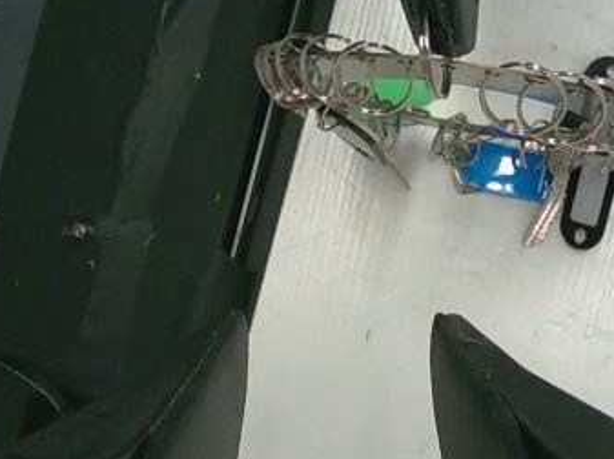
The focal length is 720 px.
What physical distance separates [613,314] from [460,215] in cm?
8.0

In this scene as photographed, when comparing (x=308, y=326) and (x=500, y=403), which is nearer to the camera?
(x=500, y=403)

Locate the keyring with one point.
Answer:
(500, 91)

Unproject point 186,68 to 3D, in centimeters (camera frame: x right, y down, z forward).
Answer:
(-6.1, -8.2, 37.1)

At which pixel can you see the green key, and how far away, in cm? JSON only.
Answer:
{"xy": [399, 91], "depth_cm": 19.6}

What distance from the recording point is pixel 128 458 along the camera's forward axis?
0.251 ft

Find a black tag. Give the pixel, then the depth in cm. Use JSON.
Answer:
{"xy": [585, 203], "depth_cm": 31.3}

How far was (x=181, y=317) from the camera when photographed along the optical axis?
362 mm

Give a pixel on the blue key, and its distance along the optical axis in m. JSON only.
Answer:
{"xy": [505, 170], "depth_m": 0.308}

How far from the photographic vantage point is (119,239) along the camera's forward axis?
373 mm

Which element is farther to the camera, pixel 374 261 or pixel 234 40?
pixel 234 40

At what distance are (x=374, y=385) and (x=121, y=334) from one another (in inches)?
5.18

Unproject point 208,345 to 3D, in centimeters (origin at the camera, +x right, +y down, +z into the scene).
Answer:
(-1.6, 2.0, 12.2)

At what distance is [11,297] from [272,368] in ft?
0.48

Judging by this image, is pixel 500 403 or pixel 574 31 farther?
pixel 574 31

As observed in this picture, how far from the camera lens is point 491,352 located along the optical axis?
4.51 inches

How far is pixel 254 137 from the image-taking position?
0.36m

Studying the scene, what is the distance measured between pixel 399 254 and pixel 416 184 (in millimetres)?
33

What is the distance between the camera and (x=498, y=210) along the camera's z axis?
323 millimetres

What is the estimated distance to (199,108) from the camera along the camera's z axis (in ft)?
1.21

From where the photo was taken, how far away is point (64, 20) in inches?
15.44
